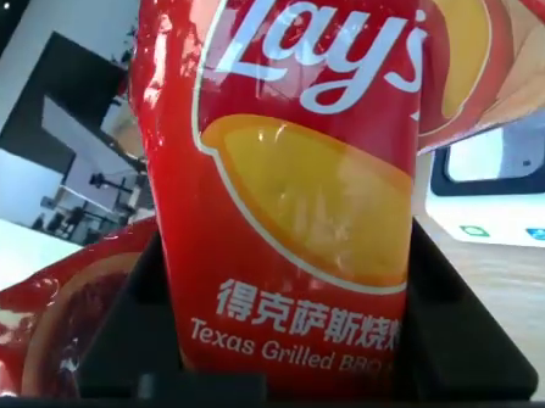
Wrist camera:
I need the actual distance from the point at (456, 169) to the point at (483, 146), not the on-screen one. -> 2.1 cm
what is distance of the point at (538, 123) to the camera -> 23.3 cm
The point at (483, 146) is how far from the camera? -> 25.8 cm
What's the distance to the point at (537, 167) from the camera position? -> 22.5 cm
